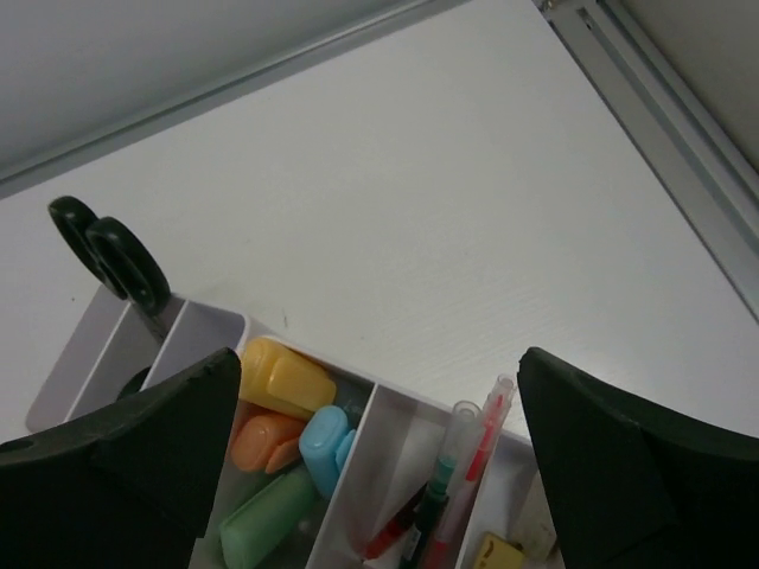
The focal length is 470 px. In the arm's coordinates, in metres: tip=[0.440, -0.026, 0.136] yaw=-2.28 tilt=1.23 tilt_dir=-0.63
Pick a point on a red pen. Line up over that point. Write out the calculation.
Red pen: at (394, 530)
Where the gripper would land: (400, 383)
Gap right in the picture: about -0.017 m
Gap up in the picture: about -0.060 m
Picture right, in the arm's axes = (cos(yaw), sin(yaw)) = (cos(-2.28), sin(-2.28)) = (-0.651, -0.759)
Picture up, in the arm's axes = (-sin(yaw), cos(yaw)) = (0.759, -0.651)
Move = gap right * picture right + gap up * picture up = -0.017 * (-0.651, -0.759) + (-0.060) * (0.759, -0.651) = (-0.034, 0.052) m
New position = tip + move = (0.440, -0.026) + (-0.034, 0.052) = (0.406, 0.026) m
Distance to move = sqrt((-0.034)^2 + 0.052^2) = 0.062 m
Lined up already (within 0.02 m)? 0.062 >= 0.02, so no
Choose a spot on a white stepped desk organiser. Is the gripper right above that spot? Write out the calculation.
White stepped desk organiser: at (349, 526)
Where the gripper would land: (400, 383)
Gap right in the picture: about -0.029 m
Gap up in the picture: about -0.055 m
Picture right, in the arm's axes = (cos(yaw), sin(yaw)) = (cos(-2.28), sin(-2.28)) = (-0.651, -0.759)
Picture up, in the arm's axes = (-sin(yaw), cos(yaw)) = (0.759, -0.651)
Move = gap right * picture right + gap up * picture up = -0.029 * (-0.651, -0.759) + (-0.055) * (0.759, -0.651) = (-0.023, 0.058) m
New position = tip + move = (0.440, -0.026) + (-0.023, 0.058) = (0.417, 0.032) m
Distance to move = sqrt((-0.023)^2 + 0.058^2) = 0.062 m
Lined up (within 0.02 m)? 0.062 >= 0.02, so no
